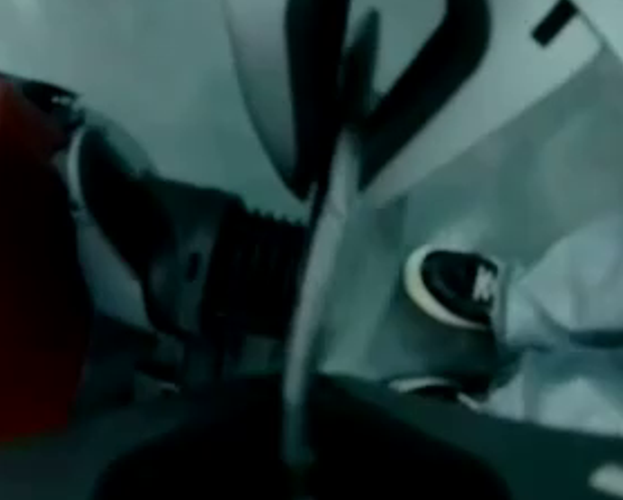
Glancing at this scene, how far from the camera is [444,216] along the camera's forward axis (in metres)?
0.546

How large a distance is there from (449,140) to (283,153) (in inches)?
2.25

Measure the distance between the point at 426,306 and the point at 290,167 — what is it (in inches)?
15.82

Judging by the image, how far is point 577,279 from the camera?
0.366 metres

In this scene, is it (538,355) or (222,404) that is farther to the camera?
(538,355)

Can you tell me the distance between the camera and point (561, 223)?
23.21 inches

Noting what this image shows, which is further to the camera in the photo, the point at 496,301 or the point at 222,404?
the point at 496,301

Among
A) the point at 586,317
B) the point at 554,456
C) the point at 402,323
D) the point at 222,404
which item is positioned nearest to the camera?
the point at 554,456

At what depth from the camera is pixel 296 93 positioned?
10.2 centimetres

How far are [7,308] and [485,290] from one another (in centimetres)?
48.8

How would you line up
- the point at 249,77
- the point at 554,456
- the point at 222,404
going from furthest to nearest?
the point at 249,77
the point at 222,404
the point at 554,456

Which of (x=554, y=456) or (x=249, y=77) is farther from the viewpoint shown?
(x=249, y=77)

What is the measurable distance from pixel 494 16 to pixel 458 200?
0.524 meters

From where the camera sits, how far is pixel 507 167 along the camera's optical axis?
60.0 centimetres

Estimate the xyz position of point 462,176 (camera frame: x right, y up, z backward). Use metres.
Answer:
(0.273, 0.128, -0.574)

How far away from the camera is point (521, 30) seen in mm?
75

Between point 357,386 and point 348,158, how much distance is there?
7.3 cm

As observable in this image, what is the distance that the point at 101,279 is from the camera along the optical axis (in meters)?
0.092

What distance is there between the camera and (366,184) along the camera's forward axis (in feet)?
0.395

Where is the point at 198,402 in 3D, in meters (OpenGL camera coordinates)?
(-0.022, -0.031, -0.063)

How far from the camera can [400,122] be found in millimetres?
105

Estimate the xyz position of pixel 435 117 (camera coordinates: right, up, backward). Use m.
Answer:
(0.040, 0.041, -0.100)
